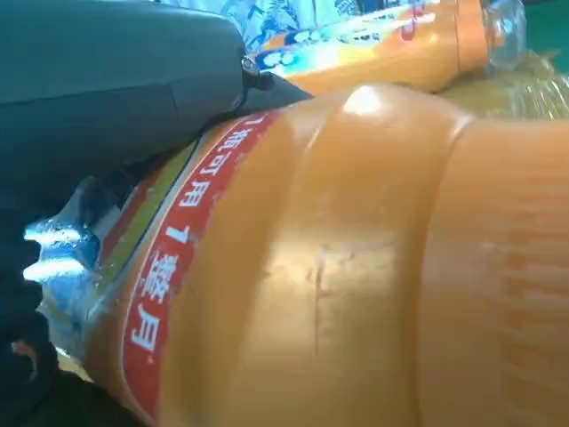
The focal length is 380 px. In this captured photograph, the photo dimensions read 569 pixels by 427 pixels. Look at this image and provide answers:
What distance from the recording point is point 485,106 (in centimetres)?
30.2

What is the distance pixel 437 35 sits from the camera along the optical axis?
1.144ft

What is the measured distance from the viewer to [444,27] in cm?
35.0

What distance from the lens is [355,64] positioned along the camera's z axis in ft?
1.19

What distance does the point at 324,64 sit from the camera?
37.5cm

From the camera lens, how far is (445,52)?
347 millimetres

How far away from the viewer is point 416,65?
0.35m
